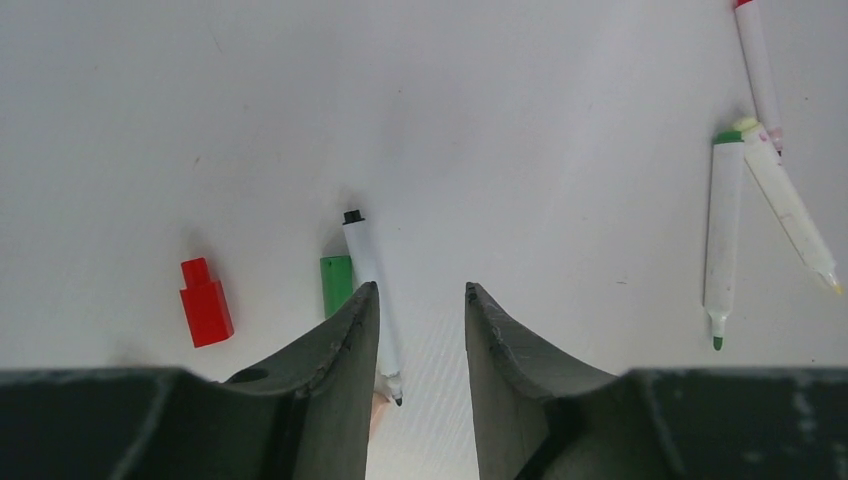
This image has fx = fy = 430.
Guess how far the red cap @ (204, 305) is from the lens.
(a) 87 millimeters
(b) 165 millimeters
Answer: b
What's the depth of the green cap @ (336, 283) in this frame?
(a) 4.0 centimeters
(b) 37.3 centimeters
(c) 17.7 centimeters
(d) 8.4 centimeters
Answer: c
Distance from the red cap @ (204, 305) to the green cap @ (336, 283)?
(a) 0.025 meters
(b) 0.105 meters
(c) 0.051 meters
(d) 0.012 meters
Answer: c
